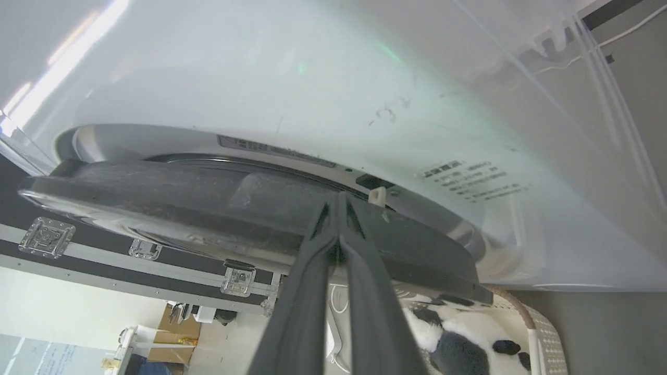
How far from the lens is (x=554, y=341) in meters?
0.353

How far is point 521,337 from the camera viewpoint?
0.398 meters

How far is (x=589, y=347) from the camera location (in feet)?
1.209

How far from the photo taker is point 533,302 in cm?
44.0

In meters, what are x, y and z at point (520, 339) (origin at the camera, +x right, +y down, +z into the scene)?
(0.303, 0.249, 0.396)

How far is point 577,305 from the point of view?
398 millimetres

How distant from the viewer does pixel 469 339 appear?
0.415m

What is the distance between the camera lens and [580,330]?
384 millimetres

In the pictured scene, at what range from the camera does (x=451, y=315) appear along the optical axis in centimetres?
47.0

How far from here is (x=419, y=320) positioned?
1.611ft
